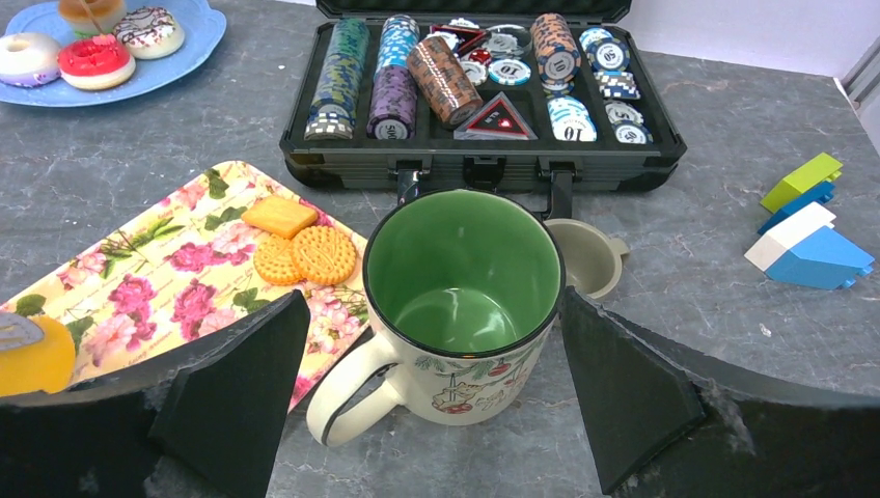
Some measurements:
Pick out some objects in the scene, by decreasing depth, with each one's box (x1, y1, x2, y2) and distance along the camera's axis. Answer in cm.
1. blue plate: [0, 0, 226, 108]; 54.3 cm
2. poker chip: [579, 27, 613, 53]; 46.1 cm
3. toy donut: [58, 34, 136, 90]; 45.9 cm
4. poker chip: [586, 37, 630, 71]; 43.8 cm
5. poker chip: [530, 13, 581, 83]; 41.7 cm
6. poker chip: [488, 59, 531, 86]; 41.7 cm
7. poker chip: [460, 60, 488, 86]; 41.5 cm
8. poker chip: [605, 100, 644, 125]; 41.0 cm
9. poker chip: [613, 120, 654, 144]; 39.1 cm
10. poker chip: [547, 96, 598, 142]; 38.7 cm
11. poker chip: [309, 18, 369, 122]; 38.3 cm
12. yellow plastic object: [761, 153, 842, 214]; 37.9 cm
13. poker chip: [366, 65, 417, 139]; 36.6 cm
14. toy building block: [758, 181, 834, 234]; 36.1 cm
15. poker chip: [304, 112, 353, 140]; 35.6 cm
16. floral placemat: [0, 161, 367, 410]; 34.1 cm
17. toy building block: [745, 202, 835, 272]; 33.6 cm
18. toy building block: [766, 226, 874, 289]; 32.5 cm
19. yellow plastic object: [0, 316, 76, 397]; 26.2 cm

